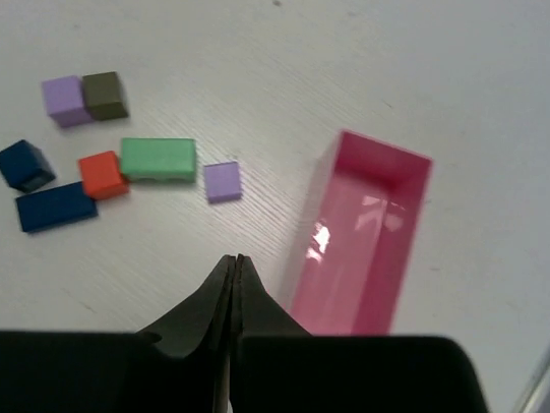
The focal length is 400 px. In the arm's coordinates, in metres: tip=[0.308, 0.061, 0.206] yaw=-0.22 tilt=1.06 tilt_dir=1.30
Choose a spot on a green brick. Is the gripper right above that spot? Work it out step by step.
Green brick: at (145, 157)
Spot straight below the gripper: (227, 278)
Error right in the picture ≈ -0.067 m
Error up in the picture ≈ 0.096 m
Picture right, in the arm's axes = (cos(yaw), sin(yaw)) = (cos(-0.22), sin(-0.22)) = (0.976, -0.218)
Picture up, in the arm's axes = (-sin(yaw), cos(yaw)) = (0.218, 0.976)
Move = error right * picture right + error up * picture up = -0.067 * (0.976, -0.218) + 0.096 * (0.218, 0.976) = (-0.044, 0.108) m
Goal = tip + move = (0.308, 0.061) + (-0.044, 0.108) = (0.264, 0.169) m
Distance to move = sqrt((-0.044)^2 + 0.108^2) = 0.117 m
Lined up (within 0.02 m)? 0.117 >= 0.02, so no
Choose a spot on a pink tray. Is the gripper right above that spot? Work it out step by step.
Pink tray: at (367, 190)
Spot straight below the gripper: (227, 278)
Error right in the picture ≈ 0.126 m
Error up in the picture ≈ 0.079 m
Picture right, in the arm's axes = (cos(yaw), sin(yaw)) = (cos(-0.22), sin(-0.22)) = (0.976, -0.218)
Picture up, in the arm's axes = (-sin(yaw), cos(yaw)) = (0.218, 0.976)
Move = error right * picture right + error up * picture up = 0.126 * (0.976, -0.218) + 0.079 * (0.218, 0.976) = (0.140, 0.050) m
Goal = tip + move = (0.308, 0.061) + (0.140, 0.050) = (0.448, 0.111) m
Distance to move = sqrt(0.140^2 + 0.050^2) = 0.149 m
Lined up (within 0.02 m)? 0.149 >= 0.02, so no
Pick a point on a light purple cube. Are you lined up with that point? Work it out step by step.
Light purple cube: at (62, 93)
Spot straight below the gripper: (227, 278)
Error right in the picture ≈ -0.138 m
Error up in the picture ≈ 0.148 m
Picture right, in the arm's axes = (cos(yaw), sin(yaw)) = (cos(-0.22), sin(-0.22)) = (0.976, -0.218)
Picture up, in the arm's axes = (-sin(yaw), cos(yaw)) = (0.218, 0.976)
Move = error right * picture right + error up * picture up = -0.138 * (0.976, -0.218) + 0.148 * (0.218, 0.976) = (-0.102, 0.175) m
Goal = tip + move = (0.308, 0.061) + (-0.102, 0.175) = (0.206, 0.236) m
Distance to move = sqrt((-0.102)^2 + 0.175^2) = 0.203 m
Lined up (within 0.02 m)? 0.203 >= 0.02, so no
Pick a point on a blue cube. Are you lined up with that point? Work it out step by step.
Blue cube: at (25, 170)
Spot straight below the gripper: (227, 278)
Error right in the picture ≈ -0.161 m
Error up in the picture ≈ 0.082 m
Picture right, in the arm's axes = (cos(yaw), sin(yaw)) = (cos(-0.22), sin(-0.22)) = (0.976, -0.218)
Picture up, in the arm's axes = (-sin(yaw), cos(yaw)) = (0.218, 0.976)
Move = error right * picture right + error up * picture up = -0.161 * (0.976, -0.218) + 0.082 * (0.218, 0.976) = (-0.139, 0.115) m
Goal = tip + move = (0.308, 0.061) + (-0.139, 0.115) = (0.169, 0.176) m
Distance to move = sqrt((-0.139)^2 + 0.115^2) = 0.180 m
Lined up (within 0.02 m)? 0.180 >= 0.02, so no
